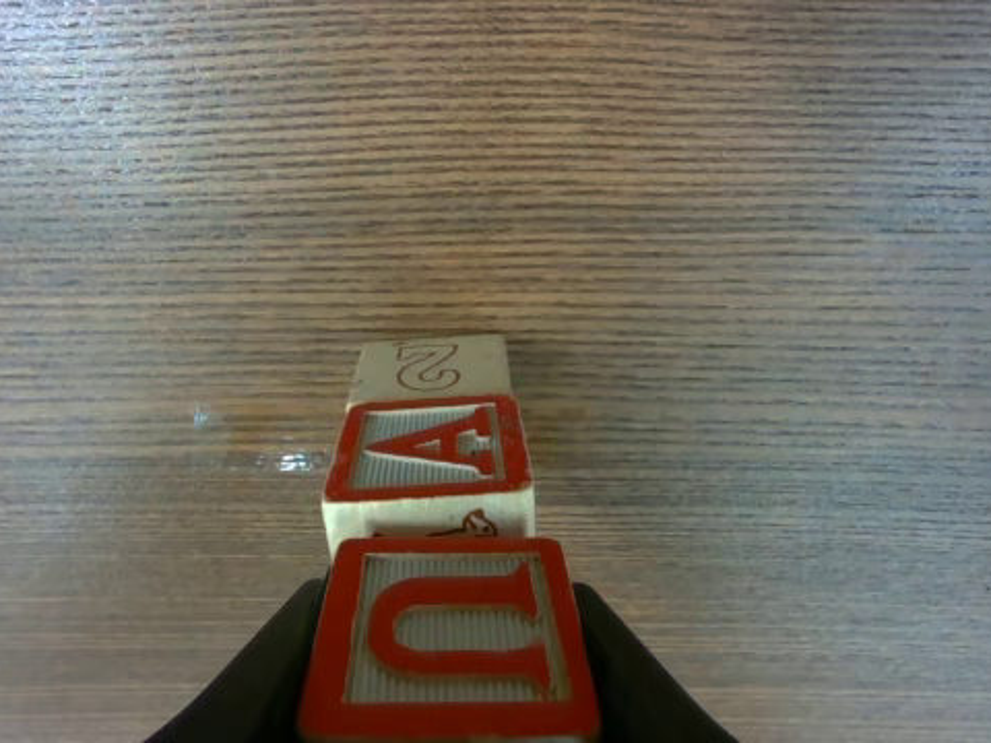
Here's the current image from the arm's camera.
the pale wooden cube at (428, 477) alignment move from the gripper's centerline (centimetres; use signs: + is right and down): [-0.3, -1.7]
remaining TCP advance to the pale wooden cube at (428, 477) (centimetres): 0.9
